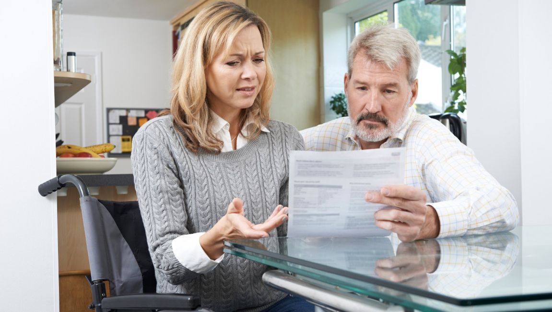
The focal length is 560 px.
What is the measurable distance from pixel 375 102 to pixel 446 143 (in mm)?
245

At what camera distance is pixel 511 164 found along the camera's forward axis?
84.6 inches

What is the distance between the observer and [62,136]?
6.36 metres

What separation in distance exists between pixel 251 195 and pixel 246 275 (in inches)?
8.1

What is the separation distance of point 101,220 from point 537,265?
952 millimetres

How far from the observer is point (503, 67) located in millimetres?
2176

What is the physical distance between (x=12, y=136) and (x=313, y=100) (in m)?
3.25

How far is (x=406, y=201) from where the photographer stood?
106 centimetres

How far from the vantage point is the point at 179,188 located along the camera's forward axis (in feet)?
4.52

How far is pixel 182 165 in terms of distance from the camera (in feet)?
4.60

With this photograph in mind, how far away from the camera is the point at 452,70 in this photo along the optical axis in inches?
116

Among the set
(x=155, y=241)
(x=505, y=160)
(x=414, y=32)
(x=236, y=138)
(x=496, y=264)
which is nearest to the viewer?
(x=496, y=264)

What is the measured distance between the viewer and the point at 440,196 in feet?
5.19

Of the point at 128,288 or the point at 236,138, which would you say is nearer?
the point at 128,288

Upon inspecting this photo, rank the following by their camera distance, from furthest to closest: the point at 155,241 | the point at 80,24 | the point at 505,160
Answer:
the point at 80,24 → the point at 505,160 → the point at 155,241

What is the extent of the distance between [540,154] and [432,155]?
2.44 ft

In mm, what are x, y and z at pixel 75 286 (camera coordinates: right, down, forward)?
(-776, 505, 2152)

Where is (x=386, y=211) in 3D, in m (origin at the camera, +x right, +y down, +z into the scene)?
(0.21, 0.11, 1.07)

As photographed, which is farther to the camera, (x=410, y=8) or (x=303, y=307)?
(x=410, y=8)

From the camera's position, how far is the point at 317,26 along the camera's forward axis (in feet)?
15.4

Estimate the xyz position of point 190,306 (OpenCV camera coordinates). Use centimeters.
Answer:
(-16, 28, 106)

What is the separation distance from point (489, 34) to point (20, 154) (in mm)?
1777
